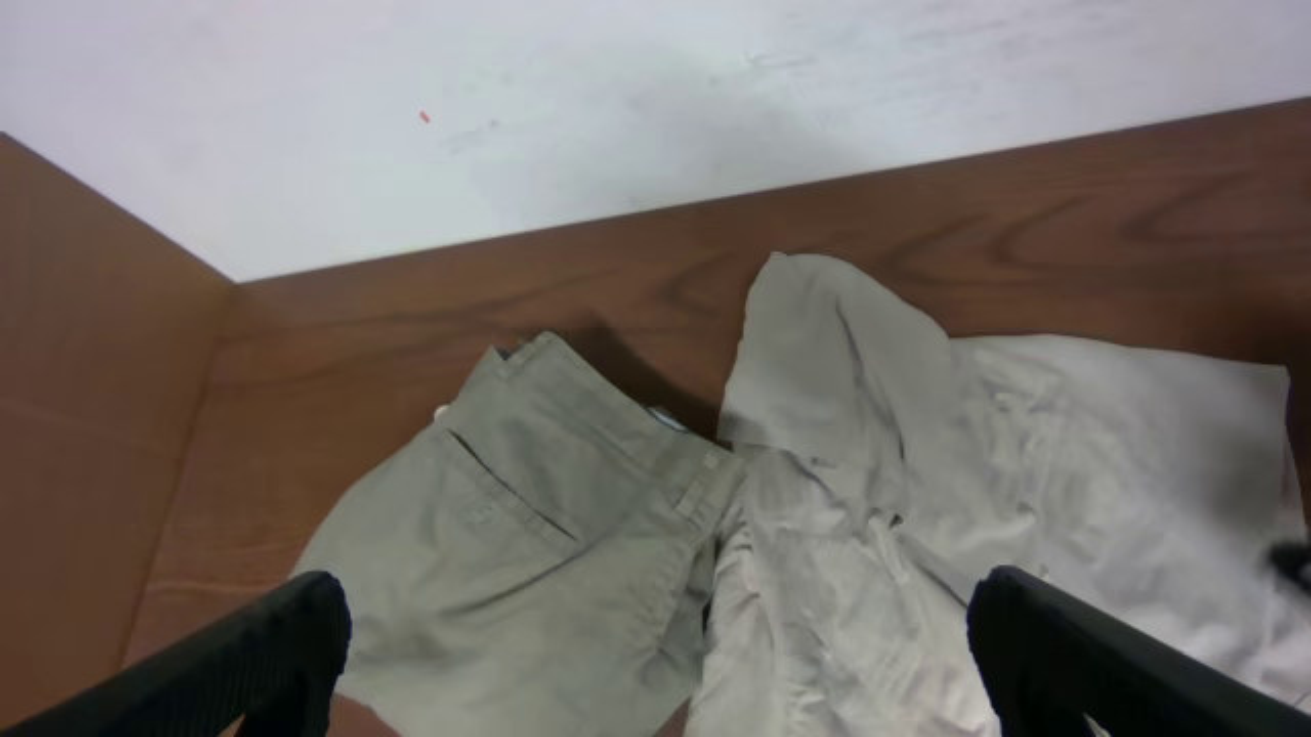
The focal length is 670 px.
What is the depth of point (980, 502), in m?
0.49
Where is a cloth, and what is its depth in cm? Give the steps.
Pixel: (517, 549)
Edge pixels: (377, 467), (697, 681)
Size in pixels = sqrt((697 - 377)^2 + (681 - 467)^2) = 385 px
Actual size: about 26.2 cm
Distance = focal length * actual size / size in pixels = 670 * 26.2 / 385 = 45.6 cm
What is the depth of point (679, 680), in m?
0.41
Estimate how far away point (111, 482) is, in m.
0.62
